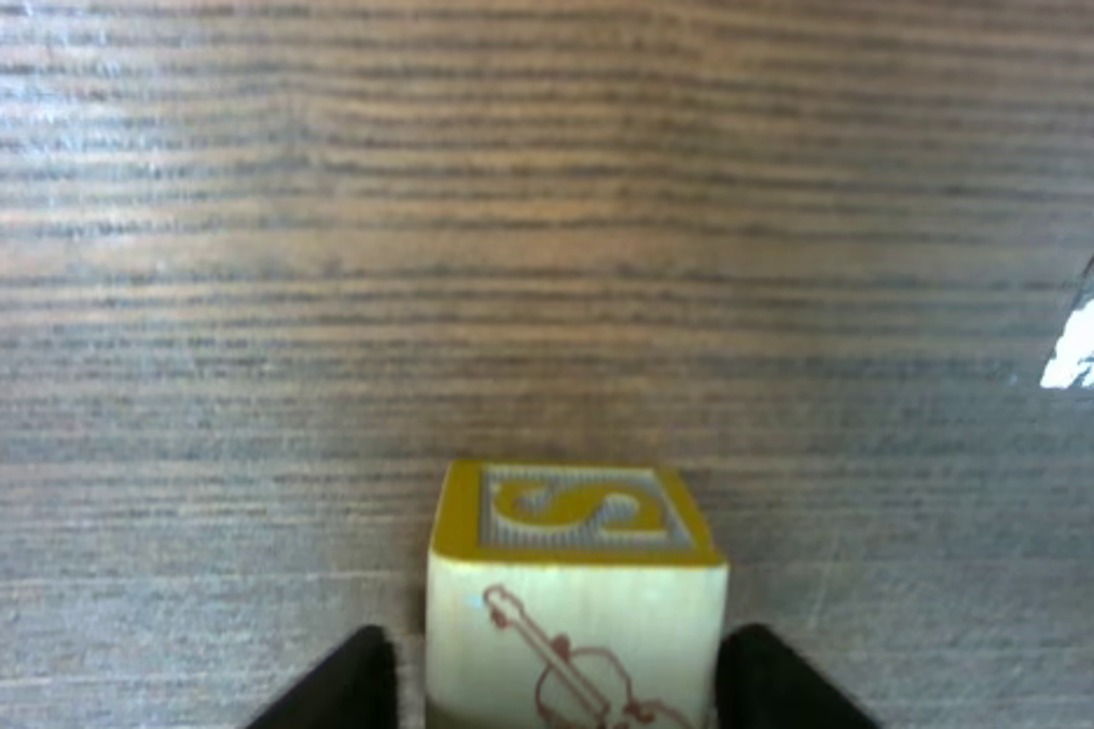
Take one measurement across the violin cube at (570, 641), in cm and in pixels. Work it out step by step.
True size ≈ 3.0 cm
Edge pixels: (425, 636), (715, 646)
Size in pixels = √((715 - 425)² + (646 - 636)²) = 290 px
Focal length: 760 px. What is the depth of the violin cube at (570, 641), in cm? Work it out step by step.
Distance from the camera = focal length × true size / size in pixels = 760 × 3.0 / 290 = 7.9 cm
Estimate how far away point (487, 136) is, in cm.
9.1
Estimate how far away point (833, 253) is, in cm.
9.7
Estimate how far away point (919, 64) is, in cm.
9.2
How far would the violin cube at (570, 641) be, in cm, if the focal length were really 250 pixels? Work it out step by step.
Distance from the camera = focal length × true size / size in pixels = 250 × 3.0 / 290 = 2.6 cm
